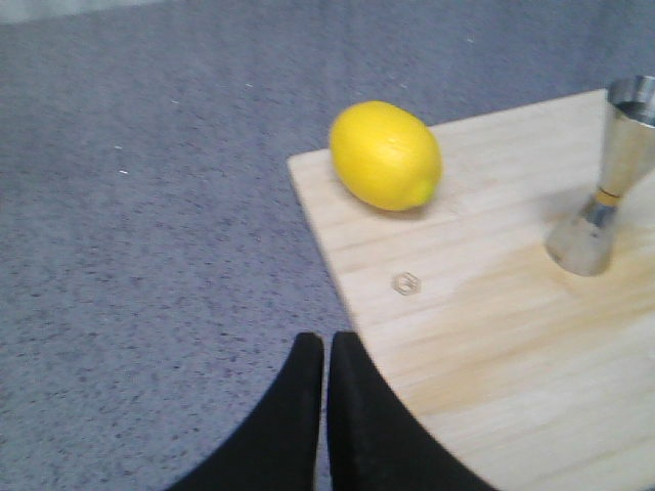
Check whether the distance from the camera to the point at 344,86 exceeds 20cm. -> Yes.
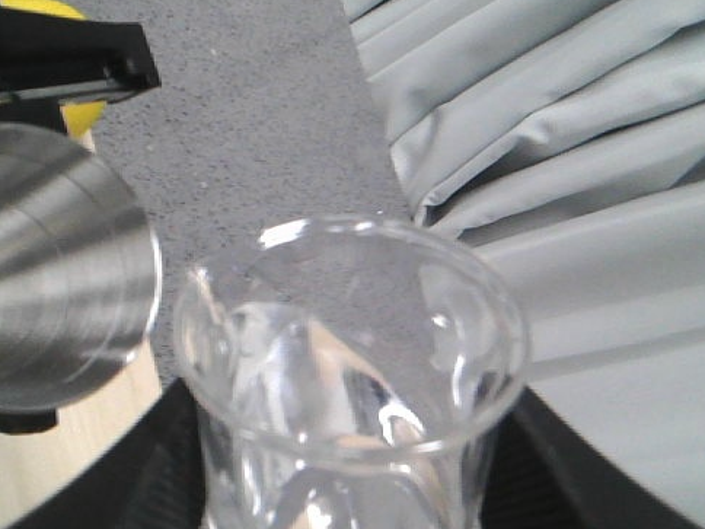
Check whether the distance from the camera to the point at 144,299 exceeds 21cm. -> No.
